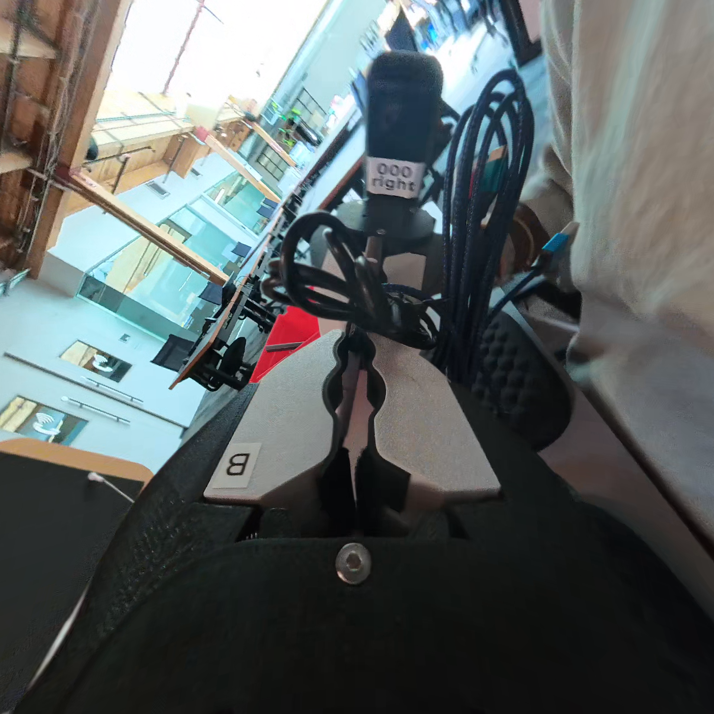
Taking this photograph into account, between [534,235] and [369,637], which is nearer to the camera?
[369,637]

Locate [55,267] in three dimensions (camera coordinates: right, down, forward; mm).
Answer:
(-4492, -1338, 4464)

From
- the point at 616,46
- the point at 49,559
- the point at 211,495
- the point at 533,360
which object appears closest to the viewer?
the point at 211,495

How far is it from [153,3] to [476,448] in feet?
20.52

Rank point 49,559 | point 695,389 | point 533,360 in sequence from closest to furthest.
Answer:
point 695,389 < point 533,360 < point 49,559

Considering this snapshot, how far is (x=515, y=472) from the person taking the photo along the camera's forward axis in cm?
6.8

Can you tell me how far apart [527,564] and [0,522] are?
0.62 metres

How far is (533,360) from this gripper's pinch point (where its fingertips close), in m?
0.20

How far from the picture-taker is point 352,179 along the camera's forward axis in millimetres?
1655

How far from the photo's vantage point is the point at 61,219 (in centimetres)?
411.2

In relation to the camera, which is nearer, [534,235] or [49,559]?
[534,235]

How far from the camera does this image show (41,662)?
33.6cm

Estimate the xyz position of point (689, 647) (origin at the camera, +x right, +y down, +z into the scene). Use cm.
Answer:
(14.8, 12.9, 13.3)

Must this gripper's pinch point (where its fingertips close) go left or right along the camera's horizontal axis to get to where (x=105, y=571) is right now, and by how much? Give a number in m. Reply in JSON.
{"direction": "left", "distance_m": 0.043}

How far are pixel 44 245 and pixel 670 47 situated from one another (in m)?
6.28

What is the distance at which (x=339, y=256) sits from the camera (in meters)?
0.10

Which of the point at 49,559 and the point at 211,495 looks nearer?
the point at 211,495

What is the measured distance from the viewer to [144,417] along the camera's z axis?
180.04 inches

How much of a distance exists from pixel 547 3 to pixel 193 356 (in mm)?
2839

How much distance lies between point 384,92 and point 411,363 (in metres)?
0.16

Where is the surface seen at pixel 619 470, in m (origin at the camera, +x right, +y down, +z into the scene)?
(0.173, 0.075, 0.197)

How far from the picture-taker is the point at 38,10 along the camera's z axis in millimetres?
2787

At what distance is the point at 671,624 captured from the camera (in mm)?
140

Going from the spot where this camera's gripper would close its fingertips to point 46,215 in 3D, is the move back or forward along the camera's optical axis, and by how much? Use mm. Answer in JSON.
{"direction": "forward", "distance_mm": 3839}

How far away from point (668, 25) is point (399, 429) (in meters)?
0.20

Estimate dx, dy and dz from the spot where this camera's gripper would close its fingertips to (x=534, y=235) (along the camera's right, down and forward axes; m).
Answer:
(0.189, -0.119, 0.174)

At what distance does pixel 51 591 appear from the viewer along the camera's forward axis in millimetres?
373
